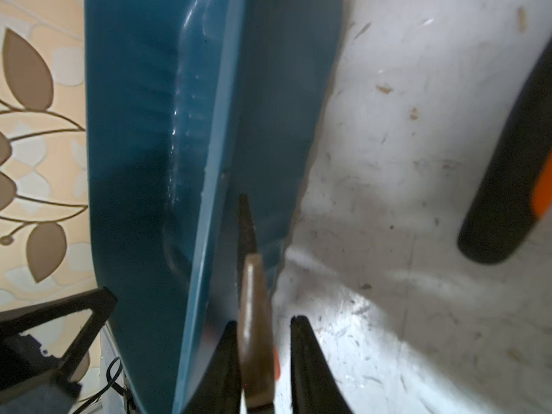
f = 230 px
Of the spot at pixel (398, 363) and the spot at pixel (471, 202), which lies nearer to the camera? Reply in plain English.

Pretty sure it's the spot at pixel (471, 202).

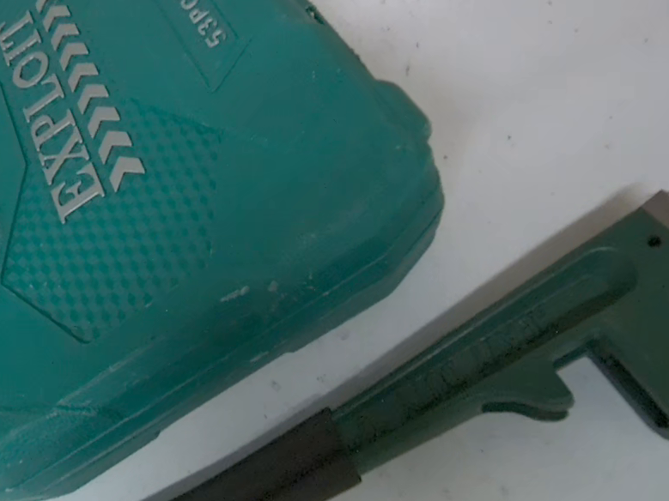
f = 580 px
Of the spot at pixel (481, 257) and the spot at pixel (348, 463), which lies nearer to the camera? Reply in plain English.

Pretty sure it's the spot at pixel (348, 463).

